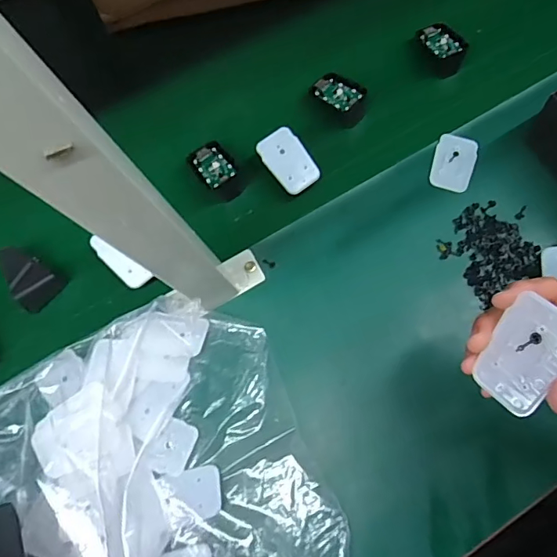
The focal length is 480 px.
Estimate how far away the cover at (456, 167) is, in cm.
53.9
